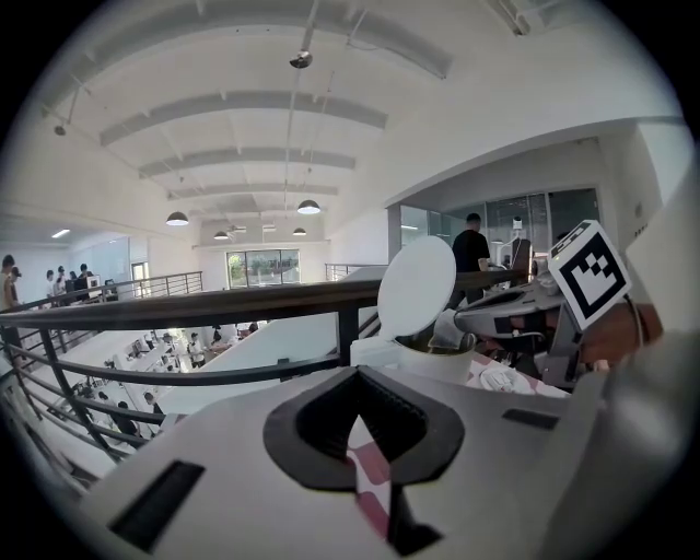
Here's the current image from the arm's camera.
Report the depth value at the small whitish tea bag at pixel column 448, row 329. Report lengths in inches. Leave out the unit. 7.7
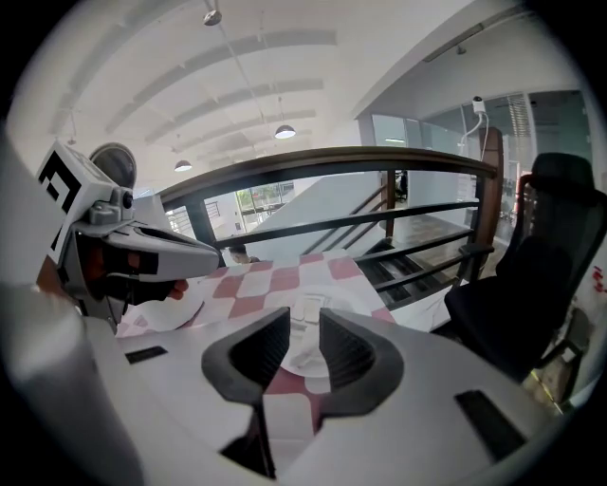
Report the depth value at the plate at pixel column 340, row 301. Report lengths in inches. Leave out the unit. 8.2
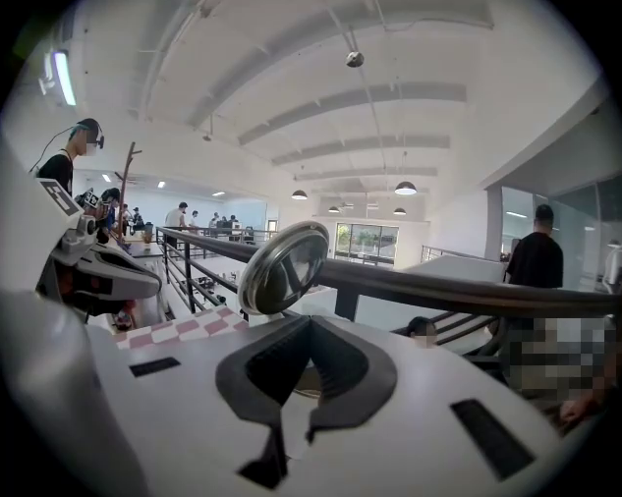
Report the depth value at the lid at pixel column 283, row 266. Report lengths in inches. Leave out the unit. 5.5
